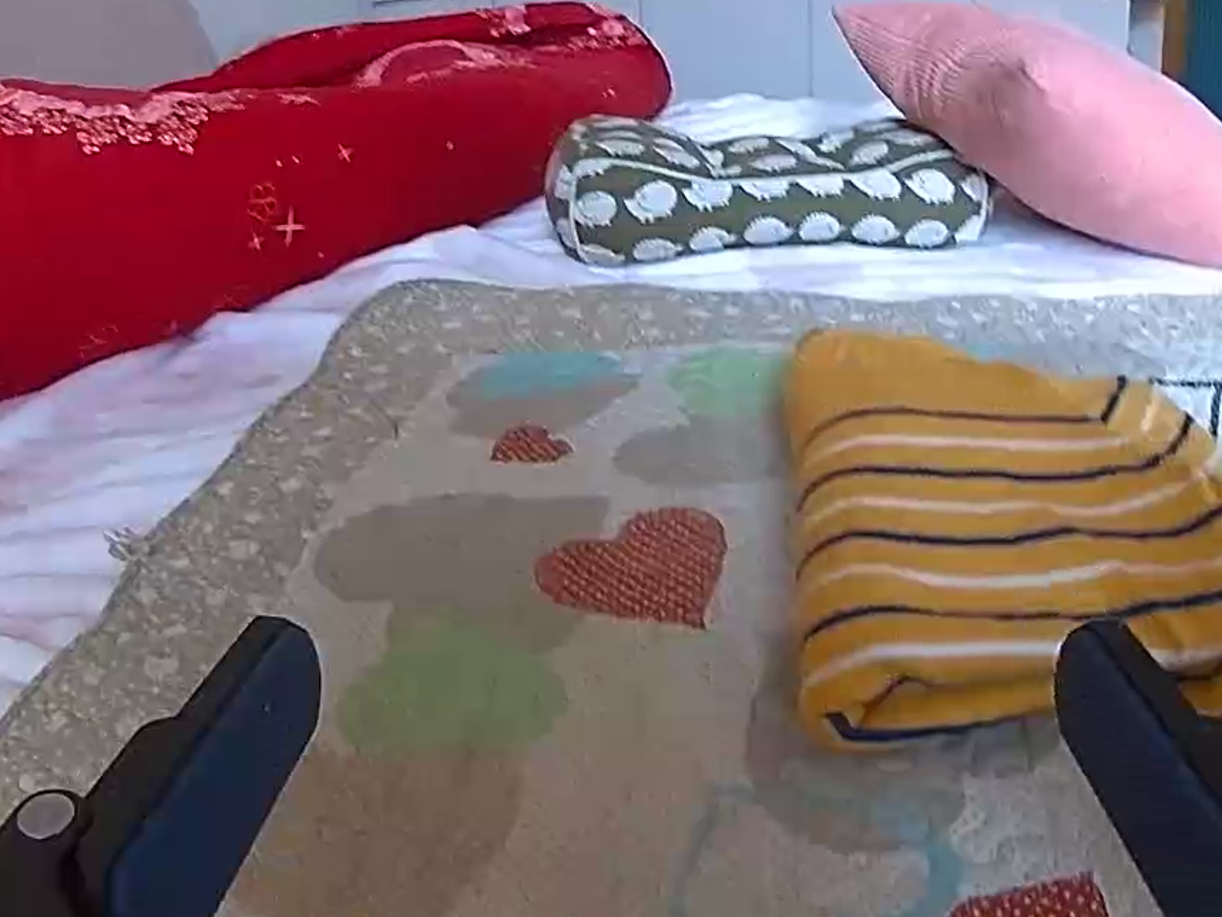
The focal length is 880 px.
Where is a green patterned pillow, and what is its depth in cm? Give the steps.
Location: (766, 192)
Edges: (546, 192), (991, 192)
Apparent span = 991 − 546 = 445 px
True span ≈ 41.9 cm
Distance from the camera = focal length × true span ÷ apparent span = 880 × 41.9 ÷ 445 = 82.9 cm
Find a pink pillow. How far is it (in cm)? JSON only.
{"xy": [1066, 135], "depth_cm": 62.2}
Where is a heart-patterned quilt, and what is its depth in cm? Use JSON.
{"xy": [553, 833], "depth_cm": 27.2}
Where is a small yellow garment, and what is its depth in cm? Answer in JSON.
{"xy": [1009, 520], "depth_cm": 34.0}
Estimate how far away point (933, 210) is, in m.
0.79
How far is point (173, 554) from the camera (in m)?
0.41
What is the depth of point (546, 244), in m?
0.84
